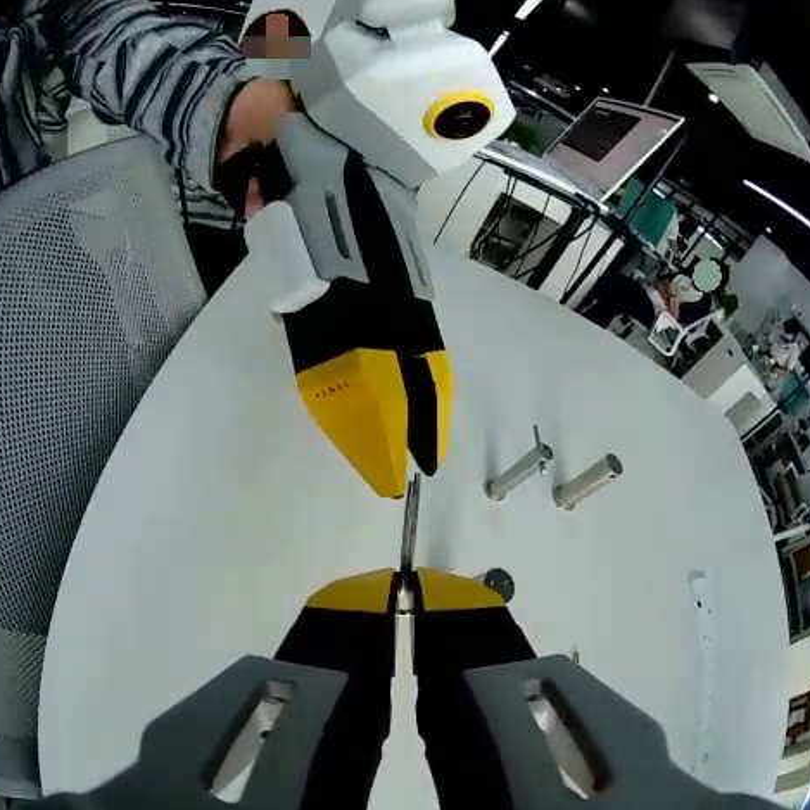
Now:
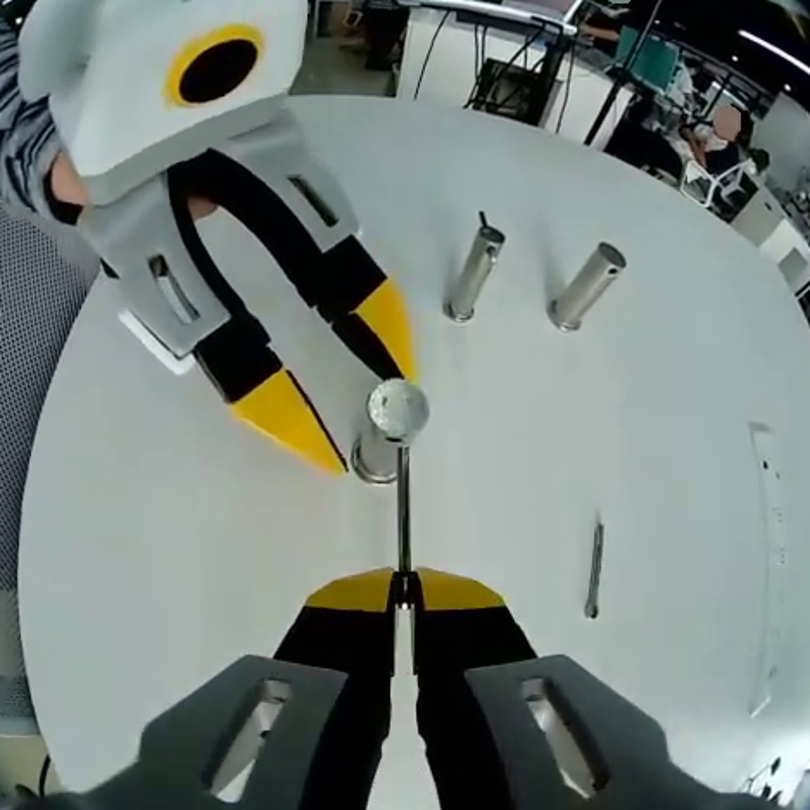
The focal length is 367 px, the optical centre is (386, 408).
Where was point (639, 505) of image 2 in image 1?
[602, 637]
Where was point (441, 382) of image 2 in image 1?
[479, 549]
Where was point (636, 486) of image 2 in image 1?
[600, 624]
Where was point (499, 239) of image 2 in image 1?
[548, 455]
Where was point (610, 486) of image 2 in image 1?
[583, 624]
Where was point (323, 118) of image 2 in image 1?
hidden
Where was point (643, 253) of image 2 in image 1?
[621, 435]
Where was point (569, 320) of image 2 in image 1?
[567, 503]
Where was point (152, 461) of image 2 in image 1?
[242, 586]
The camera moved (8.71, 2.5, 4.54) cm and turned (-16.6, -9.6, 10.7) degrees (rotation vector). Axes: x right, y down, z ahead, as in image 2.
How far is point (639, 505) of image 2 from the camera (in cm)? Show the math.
Same point in image 1: (602, 637)
Lens distortion: too large to triangulate
Depth ~ 17.7 cm
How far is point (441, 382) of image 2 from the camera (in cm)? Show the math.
Same point in image 1: (479, 549)
Lens distortion: too large to triangulate
Depth ~ 19.3 cm
